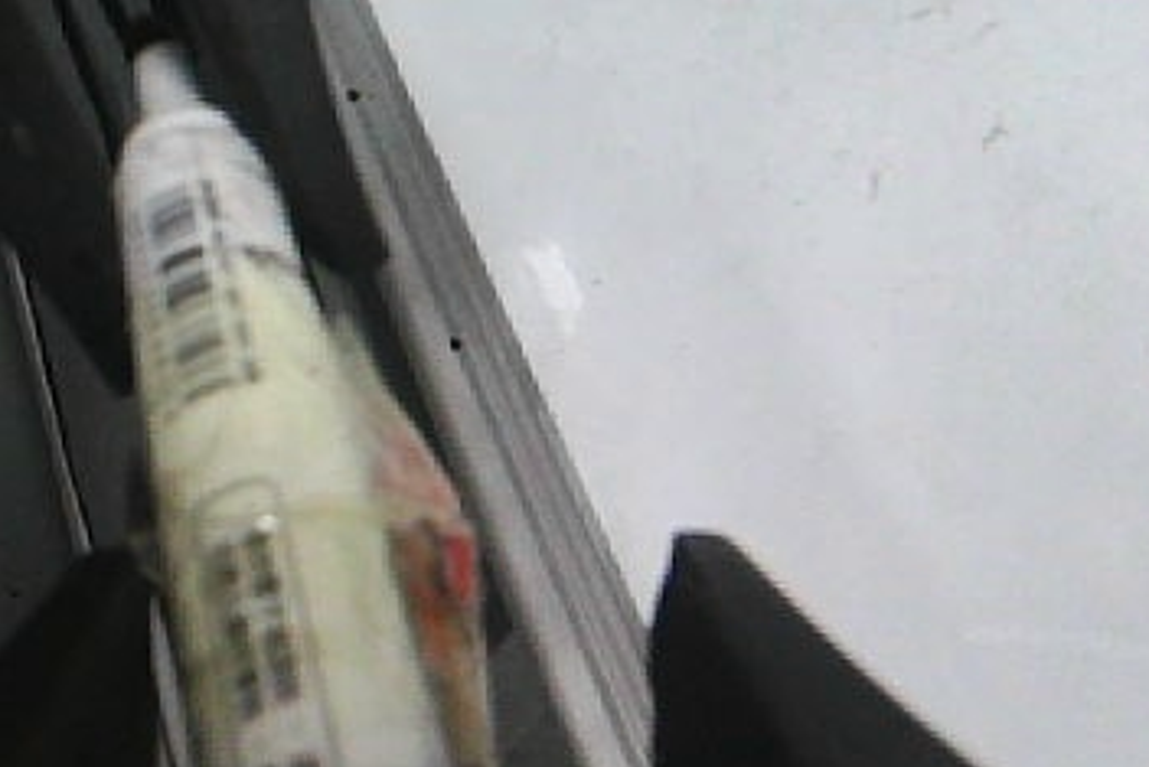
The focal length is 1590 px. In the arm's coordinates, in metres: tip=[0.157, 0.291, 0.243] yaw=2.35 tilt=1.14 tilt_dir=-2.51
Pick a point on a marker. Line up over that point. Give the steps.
Marker: pixel (262, 556)
Where the gripper would land: (430, 658)
Gap right in the picture: about -0.017 m
Gap up in the picture: about -0.007 m (measured in the arm's xy plane; from this camera angle, the point appears above the landing spot)
Picture right, in the arm's axes = (cos(yaw), sin(yaw)) = (cos(2.35), sin(2.35)) = (-0.703, 0.711)
Picture up, in the arm's axes = (-sin(yaw), cos(yaw)) = (-0.711, -0.703)
Move = gap right * picture right + gap up * picture up = -0.017 * (-0.703, 0.711) + (-0.007) * (-0.711, -0.703) = (0.017, -0.007) m
Target = tip + move = (0.157, 0.291) + (0.017, -0.007) = (0.174, 0.284) m
Length of the move = sqrt(0.017^2 + (-0.007)^2) = 0.018 m
Lined up before the move (within 0.02 m)? 0.018 < 0.02, so yes
